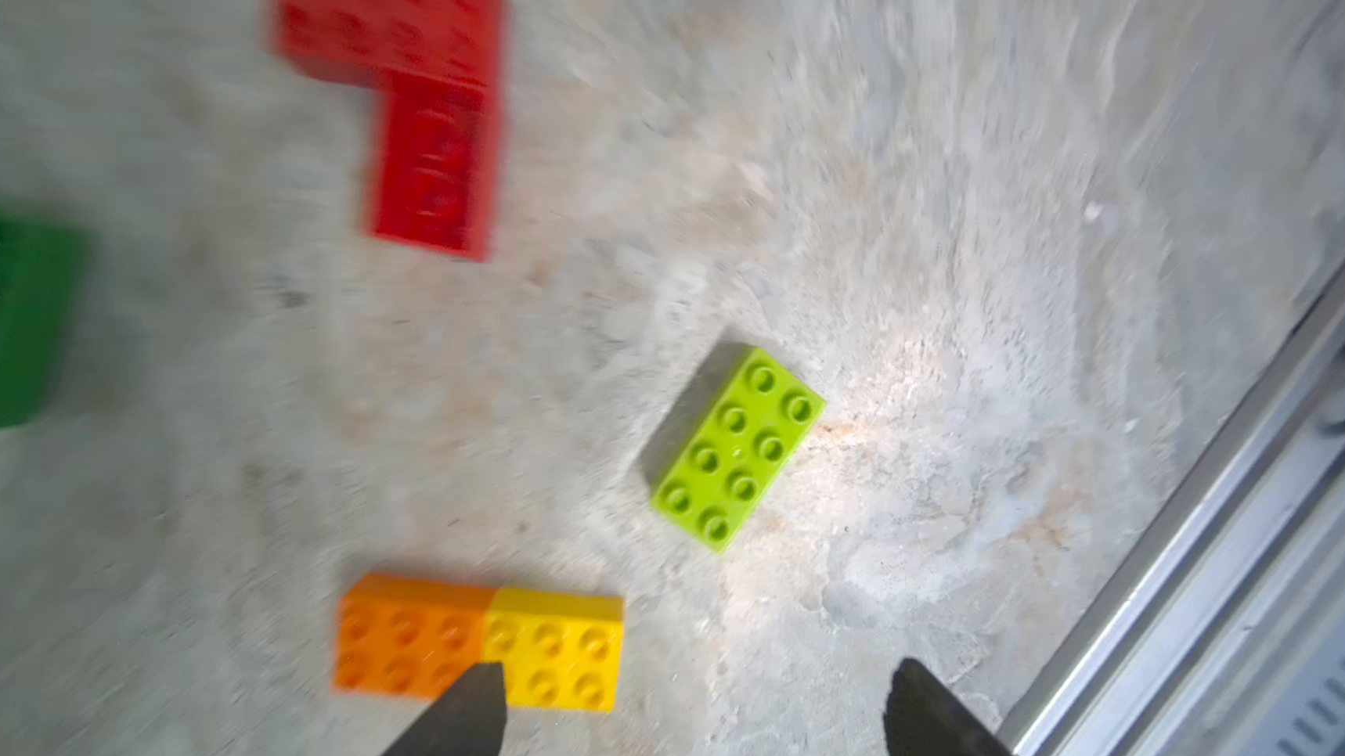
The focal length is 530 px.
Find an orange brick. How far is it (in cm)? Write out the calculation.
Location: (408, 638)
Opposite edges: (337, 629), (481, 647)
Size in pixels = √((481 − 337)² + (647 − 629)²) = 145 px
True size ≈ 4.7 cm
Depth = focal length × true size / size in pixels = 530 × 4.7 / 145 = 17.2 cm
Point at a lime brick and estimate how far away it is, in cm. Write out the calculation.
Location: (733, 448)
Opposite edges: (681, 527), (787, 370)
Size in pixels = √((787 − 681)² + (527 − 370)²) = 189 px
True size ≈ 6.6 cm
Depth = focal length × true size / size in pixels = 530 × 6.6 / 189 = 18.5 cm
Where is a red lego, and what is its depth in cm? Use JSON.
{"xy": [421, 52], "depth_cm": 15.4}
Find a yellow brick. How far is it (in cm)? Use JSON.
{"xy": [553, 648], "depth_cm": 18.3}
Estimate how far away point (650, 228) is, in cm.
18.3
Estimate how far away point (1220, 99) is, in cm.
20.0
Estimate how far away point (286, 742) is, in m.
0.192
